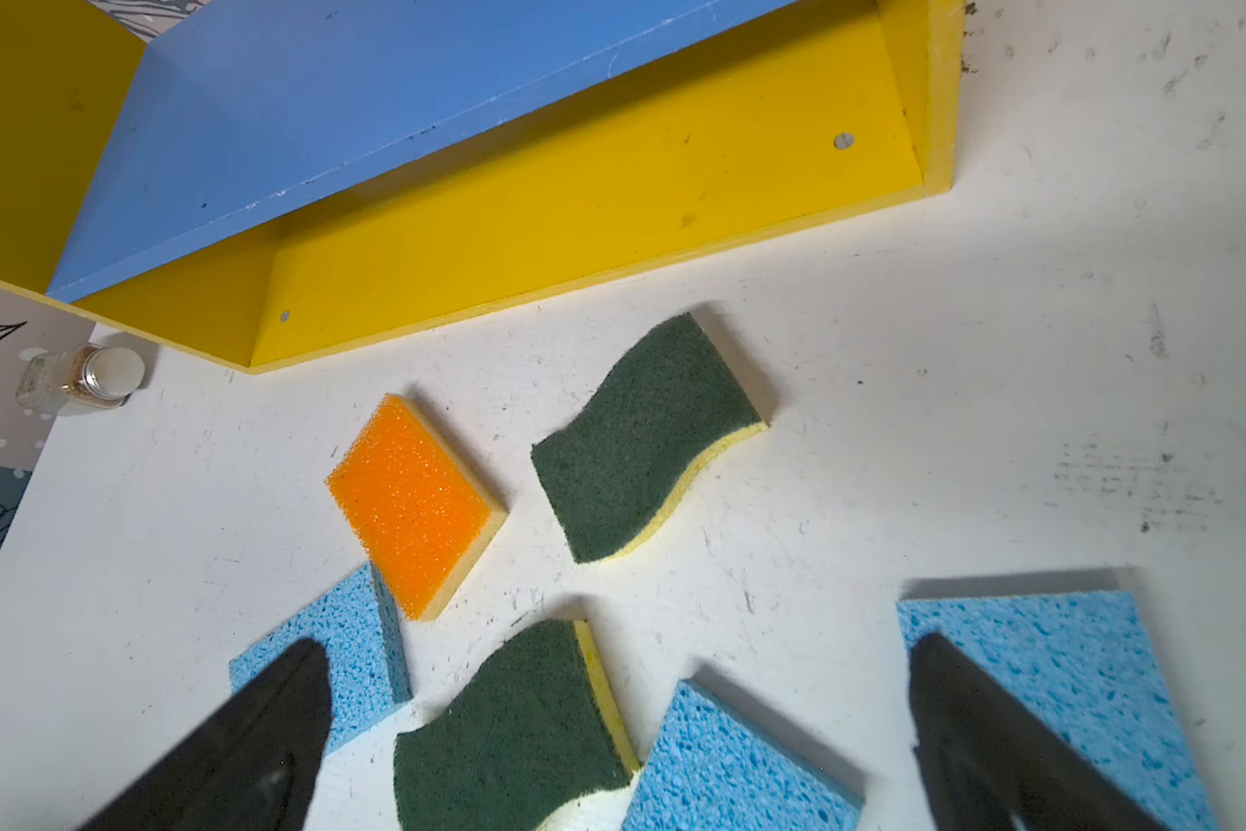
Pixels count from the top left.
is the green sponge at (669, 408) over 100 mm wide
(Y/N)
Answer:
N
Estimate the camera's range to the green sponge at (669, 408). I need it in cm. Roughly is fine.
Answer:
28 cm, roughly.
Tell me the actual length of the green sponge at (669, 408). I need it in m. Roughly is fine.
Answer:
I'd put the green sponge at (669, 408) at 0.11 m.
